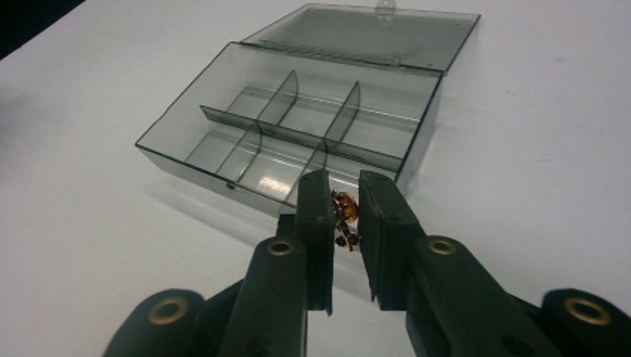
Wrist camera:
- How much is the distance from pixel (101, 51) to pixel (414, 194) (centimetres)? No need to be exact. Just the number.
= 44
- How much is the distance from pixel (499, 210) to pixel (127, 78) (centimetres)? No need to be exact. Just the number.
= 39
- How much is the distance from pixel (347, 112) to pixel (34, 214) (centimetres)? No need to be exact. Just the number.
= 28
